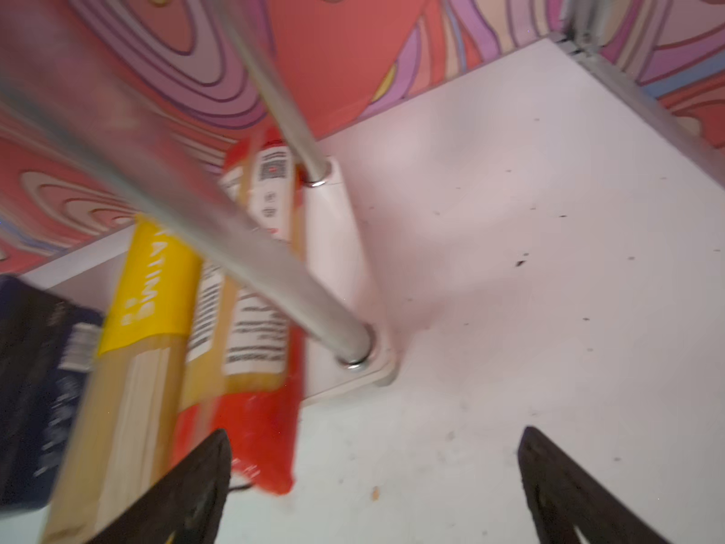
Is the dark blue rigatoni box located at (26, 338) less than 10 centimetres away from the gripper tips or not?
no
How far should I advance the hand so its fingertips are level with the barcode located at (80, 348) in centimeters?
14.8
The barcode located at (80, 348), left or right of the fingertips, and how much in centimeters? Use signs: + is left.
24.8
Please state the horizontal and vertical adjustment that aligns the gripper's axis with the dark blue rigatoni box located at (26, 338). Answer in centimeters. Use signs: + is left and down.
26.3, 6.2
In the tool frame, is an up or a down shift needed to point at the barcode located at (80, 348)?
down
